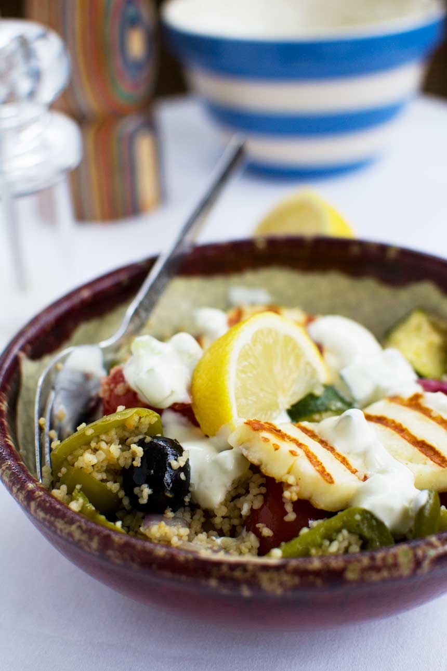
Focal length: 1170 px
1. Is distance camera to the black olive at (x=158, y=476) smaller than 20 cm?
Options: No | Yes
No
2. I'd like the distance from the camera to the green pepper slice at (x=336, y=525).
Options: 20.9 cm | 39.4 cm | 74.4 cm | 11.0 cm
39.4 cm
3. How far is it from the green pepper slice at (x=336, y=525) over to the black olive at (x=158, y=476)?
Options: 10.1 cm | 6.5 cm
6.5 cm
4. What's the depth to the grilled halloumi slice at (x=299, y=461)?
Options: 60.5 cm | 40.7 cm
40.7 cm
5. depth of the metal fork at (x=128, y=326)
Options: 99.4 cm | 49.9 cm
49.9 cm
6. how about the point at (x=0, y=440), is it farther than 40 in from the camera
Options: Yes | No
No
